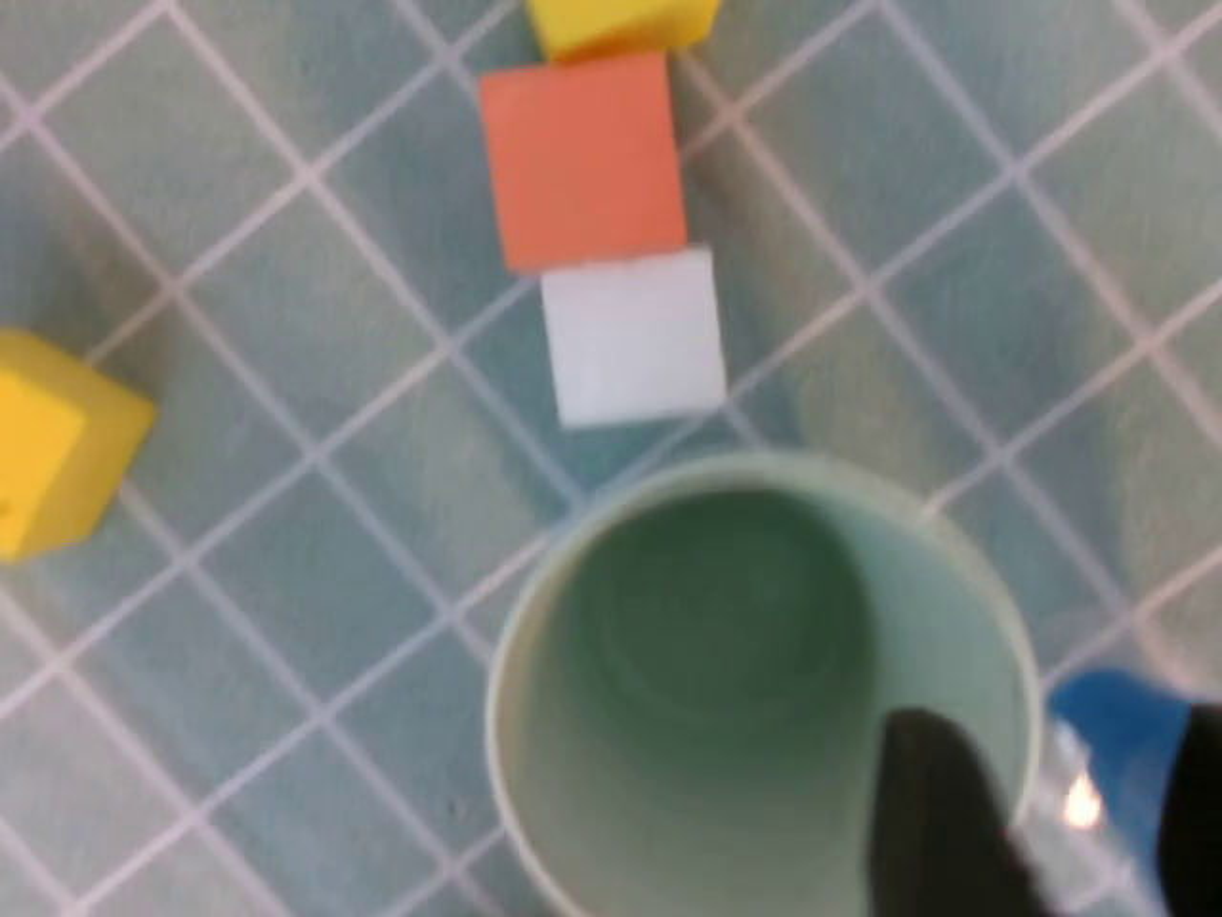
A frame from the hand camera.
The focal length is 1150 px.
estimated width of the white block at column 634, row 335 - 0.034 m
depth reading for the white block at column 634, row 335 - 0.230 m
farther from viewpoint the sage green cup at column 711, row 650 vs the yellow block at column 575, row 29 - the sage green cup
